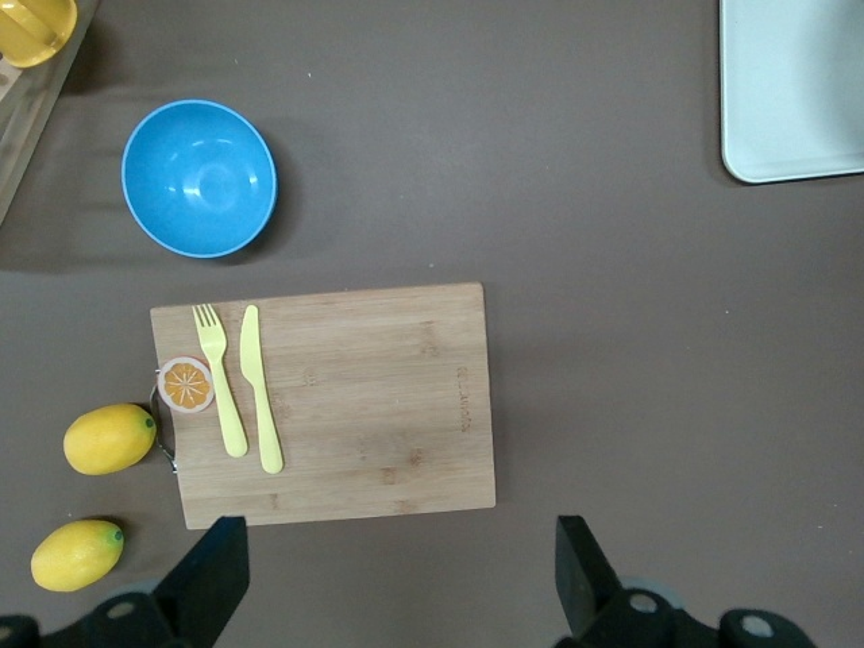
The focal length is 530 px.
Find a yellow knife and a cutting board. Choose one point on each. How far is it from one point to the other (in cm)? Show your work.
Yellow knife: at (250, 336), depth ≈ 51.8 cm
Cutting board: at (375, 371), depth ≈ 52.6 cm
Gap in the image plane ≈ 12.9 cm
Depth gap = 52.6 - 51.8 = 0.8 cm
Straight-line distance = sqrt(gap in the image plane^2 + depth gap^2) = sqrt(12.9^2 + 0.8^2) = 12.9 cm
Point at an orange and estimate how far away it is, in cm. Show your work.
Position in the image: (184, 384)
Edges: (185, 357), (185, 412)
Size in pixels = 412 - 357 = 55 px
Actual size ≈ 5.7 cm
Distance = focal length * actual size / size in pixels = 530 * 5.7 / 55 = 54.9 cm
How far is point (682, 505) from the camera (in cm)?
56.8
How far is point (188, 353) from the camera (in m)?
0.520
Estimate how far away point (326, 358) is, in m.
0.523
